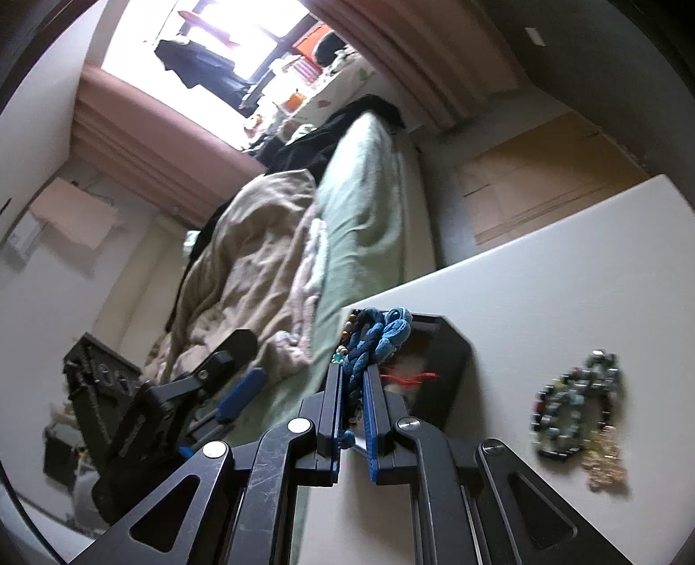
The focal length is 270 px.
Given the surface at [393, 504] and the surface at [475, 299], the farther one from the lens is the surface at [475, 299].
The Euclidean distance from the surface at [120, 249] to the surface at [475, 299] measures 2564 millimetres.
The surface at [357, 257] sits 493 millimetres from the camera.
